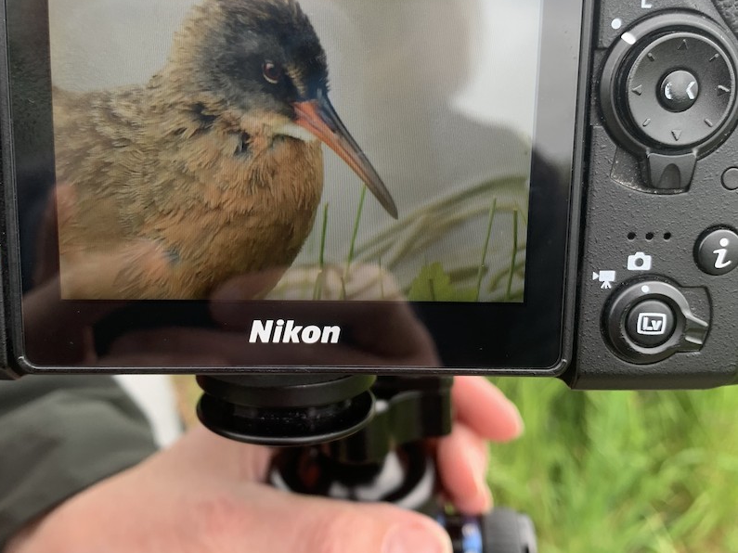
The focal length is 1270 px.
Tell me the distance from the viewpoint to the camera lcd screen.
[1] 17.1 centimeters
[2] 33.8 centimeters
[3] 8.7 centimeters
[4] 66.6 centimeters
[1] 17.1 centimeters

